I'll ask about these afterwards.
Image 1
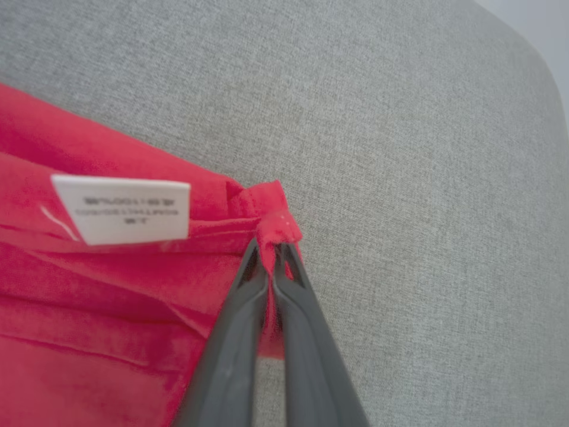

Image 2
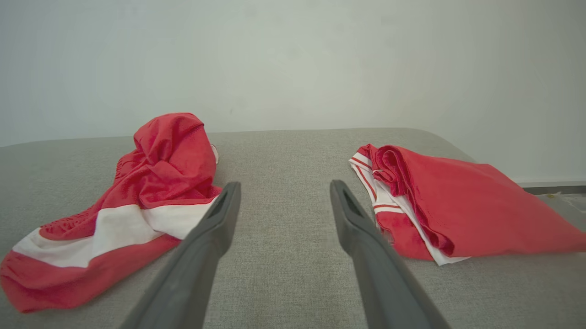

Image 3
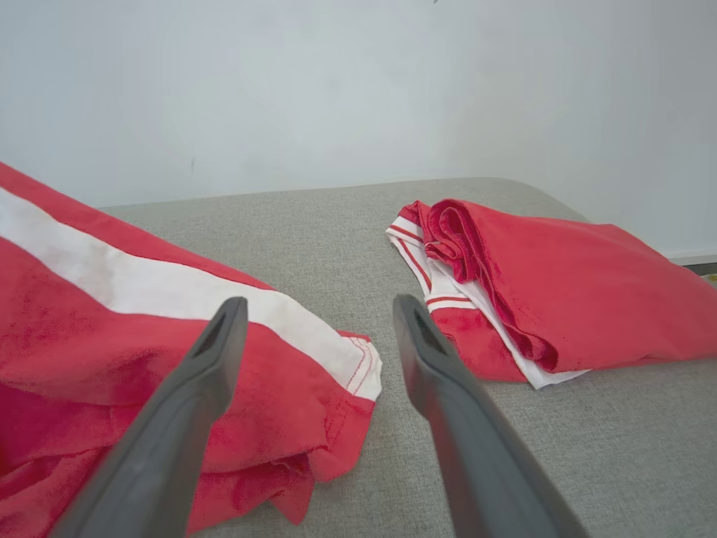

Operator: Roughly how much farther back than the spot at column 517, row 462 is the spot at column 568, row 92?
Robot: 54.2 cm
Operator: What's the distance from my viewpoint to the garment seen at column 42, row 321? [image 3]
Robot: 14.6 cm
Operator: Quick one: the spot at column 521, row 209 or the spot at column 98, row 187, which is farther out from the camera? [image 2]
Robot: the spot at column 98, row 187
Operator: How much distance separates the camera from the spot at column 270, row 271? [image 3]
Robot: 28.4 cm
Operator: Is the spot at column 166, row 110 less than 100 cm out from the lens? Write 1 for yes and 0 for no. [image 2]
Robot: 1
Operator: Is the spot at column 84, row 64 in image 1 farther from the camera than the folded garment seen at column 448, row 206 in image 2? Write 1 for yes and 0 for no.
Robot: 0
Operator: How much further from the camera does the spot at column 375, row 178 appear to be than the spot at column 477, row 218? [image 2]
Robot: 6.5 cm
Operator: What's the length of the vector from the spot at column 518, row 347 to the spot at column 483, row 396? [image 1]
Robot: 4.3 cm
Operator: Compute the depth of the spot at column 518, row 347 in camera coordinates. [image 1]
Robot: 17.1 cm
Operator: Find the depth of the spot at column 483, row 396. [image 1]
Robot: 15.3 cm
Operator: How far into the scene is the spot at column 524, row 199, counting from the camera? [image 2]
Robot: 24.3 cm
